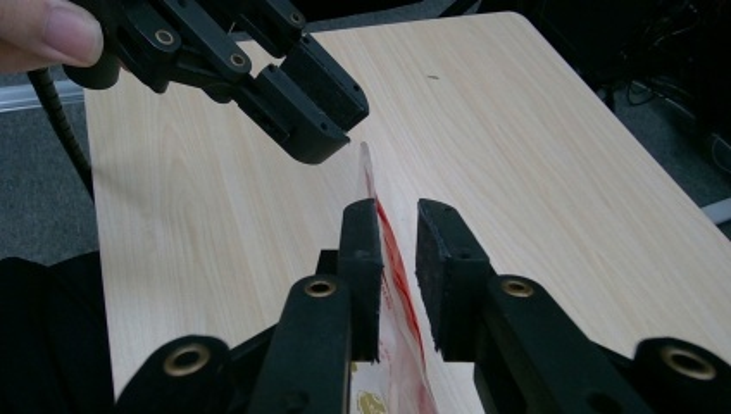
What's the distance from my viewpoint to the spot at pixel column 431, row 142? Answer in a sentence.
From where the picture was taken, the spot at pixel column 431, row 142 is about 41.3 centimetres away.
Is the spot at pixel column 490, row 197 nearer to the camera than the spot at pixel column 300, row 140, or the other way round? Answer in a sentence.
Between the spot at pixel column 490, row 197 and the spot at pixel column 300, row 140, the nearer to the camera turns out to be the spot at pixel column 300, row 140.
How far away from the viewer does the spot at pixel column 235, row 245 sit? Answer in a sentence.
The spot at pixel column 235, row 245 lies at roughly 32.0 centimetres from the camera.
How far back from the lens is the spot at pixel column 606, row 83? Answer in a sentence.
Seen from the camera, the spot at pixel column 606, row 83 lies at a depth of 143.2 centimetres.
